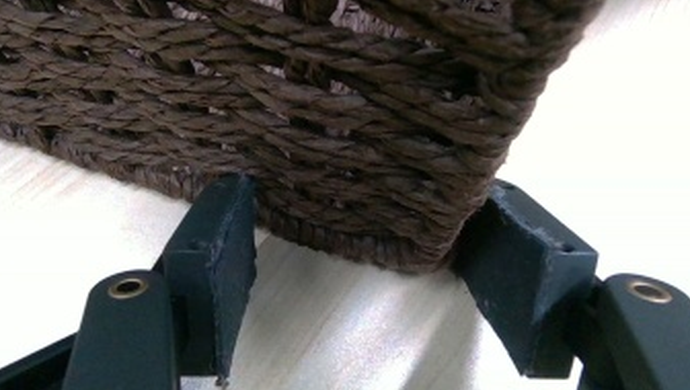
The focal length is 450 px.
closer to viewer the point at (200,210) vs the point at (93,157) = the point at (200,210)
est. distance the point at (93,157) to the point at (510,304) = 0.103 m
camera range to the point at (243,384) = 0.097 m
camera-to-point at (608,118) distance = 0.139 m
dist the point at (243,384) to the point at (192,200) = 0.043 m
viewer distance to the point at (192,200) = 0.103 m
